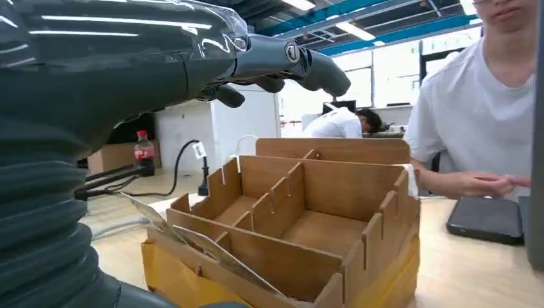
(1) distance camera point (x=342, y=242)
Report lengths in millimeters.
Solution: 214 millimeters.
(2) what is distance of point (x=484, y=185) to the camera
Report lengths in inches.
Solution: Estimated at 21.3 inches.
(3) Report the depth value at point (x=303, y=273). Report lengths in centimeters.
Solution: About 16.3 centimeters.
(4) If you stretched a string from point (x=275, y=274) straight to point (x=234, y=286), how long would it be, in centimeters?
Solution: roughly 2.8 centimeters
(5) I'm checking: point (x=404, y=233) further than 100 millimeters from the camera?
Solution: yes
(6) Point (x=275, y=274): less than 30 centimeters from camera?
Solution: yes
